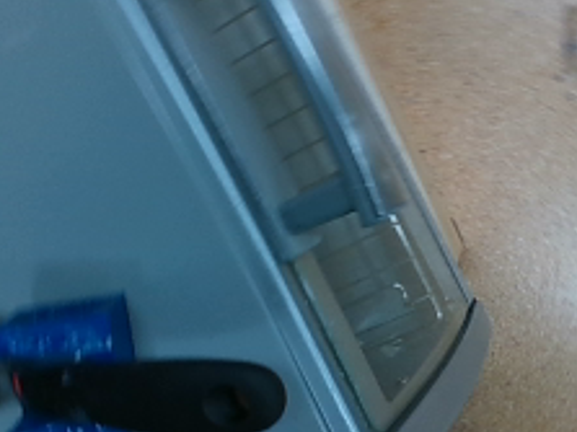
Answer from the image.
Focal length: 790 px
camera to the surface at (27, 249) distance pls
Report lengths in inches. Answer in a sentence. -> Relative to the camera, the surface at (27, 249) sits at a depth of 12.2 in.
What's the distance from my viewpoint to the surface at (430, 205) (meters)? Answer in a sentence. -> From the viewpoint of this photo, the surface at (430, 205) is 0.456 m away.
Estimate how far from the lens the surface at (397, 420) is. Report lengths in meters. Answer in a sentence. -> The surface at (397, 420) lies at roughly 0.307 m from the camera.
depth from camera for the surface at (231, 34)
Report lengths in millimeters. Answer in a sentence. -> From where the picture was taken, the surface at (231, 34) is about 312 mm away.
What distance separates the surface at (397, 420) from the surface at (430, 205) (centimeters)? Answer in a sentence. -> The segment joining the surface at (397, 420) and the surface at (430, 205) has a length of 17.7 cm.
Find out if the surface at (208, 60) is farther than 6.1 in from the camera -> yes
